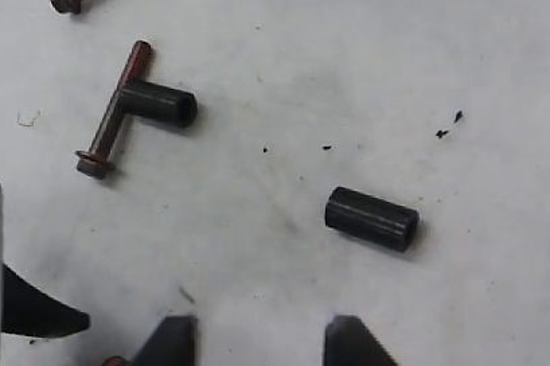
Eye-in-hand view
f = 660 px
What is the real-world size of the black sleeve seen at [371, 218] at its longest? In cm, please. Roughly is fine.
about 4 centimetres

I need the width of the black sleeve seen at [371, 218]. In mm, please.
about 17 millimetres

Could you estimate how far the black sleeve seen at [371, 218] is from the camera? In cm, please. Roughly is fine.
about 26 centimetres

